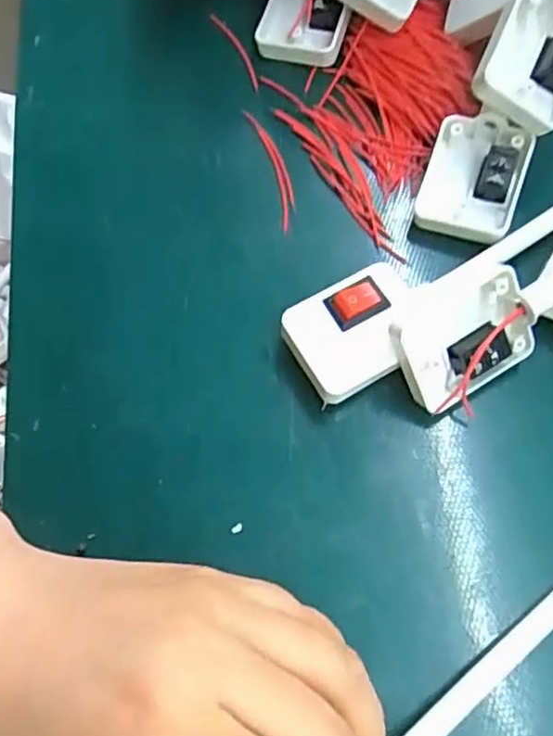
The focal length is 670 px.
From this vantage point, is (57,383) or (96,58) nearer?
(57,383)

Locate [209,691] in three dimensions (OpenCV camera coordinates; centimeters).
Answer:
(-1.5, 7.2, 14.7)

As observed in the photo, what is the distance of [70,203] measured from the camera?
29.0 cm

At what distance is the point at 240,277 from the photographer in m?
0.270

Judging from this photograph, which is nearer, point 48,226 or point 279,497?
point 279,497

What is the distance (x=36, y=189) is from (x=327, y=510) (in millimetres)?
185

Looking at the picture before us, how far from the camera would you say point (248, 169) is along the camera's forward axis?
11.53 inches

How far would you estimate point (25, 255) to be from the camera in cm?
27.8

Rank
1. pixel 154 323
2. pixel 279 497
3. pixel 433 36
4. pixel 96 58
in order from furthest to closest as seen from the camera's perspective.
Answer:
1. pixel 96 58
2. pixel 433 36
3. pixel 154 323
4. pixel 279 497

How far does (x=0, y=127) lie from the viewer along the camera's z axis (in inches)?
18.67

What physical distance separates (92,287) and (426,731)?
200 mm

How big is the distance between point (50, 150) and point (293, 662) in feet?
0.795

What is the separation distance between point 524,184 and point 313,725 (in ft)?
0.706

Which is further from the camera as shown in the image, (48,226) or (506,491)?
(48,226)

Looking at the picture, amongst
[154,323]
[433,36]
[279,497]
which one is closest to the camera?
[279,497]

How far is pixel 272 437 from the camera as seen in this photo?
9.66 inches

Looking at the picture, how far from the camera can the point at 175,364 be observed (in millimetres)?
260

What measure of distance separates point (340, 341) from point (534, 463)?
3.25 inches

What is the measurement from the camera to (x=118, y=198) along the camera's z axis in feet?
0.952

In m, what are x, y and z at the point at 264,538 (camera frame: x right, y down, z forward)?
(-0.004, 0.059, 0.230)

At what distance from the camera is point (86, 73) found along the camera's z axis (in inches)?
12.84

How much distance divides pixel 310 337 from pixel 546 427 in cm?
9.3

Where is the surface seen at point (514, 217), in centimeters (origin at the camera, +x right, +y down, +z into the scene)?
(9.3, -5.9, 26.6)
